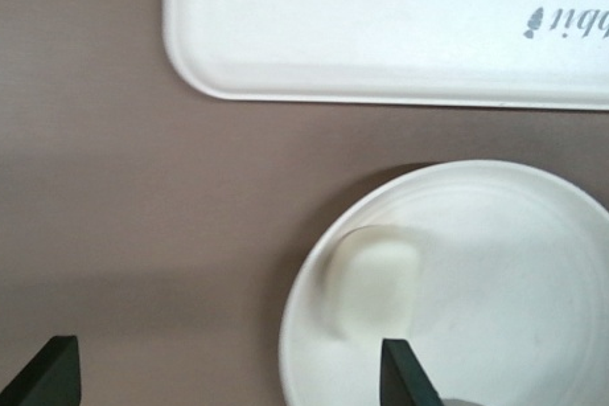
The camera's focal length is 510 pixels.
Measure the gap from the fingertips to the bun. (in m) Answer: 0.142m
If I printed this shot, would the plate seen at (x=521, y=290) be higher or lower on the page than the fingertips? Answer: higher
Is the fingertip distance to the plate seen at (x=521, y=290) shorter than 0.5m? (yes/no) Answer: yes
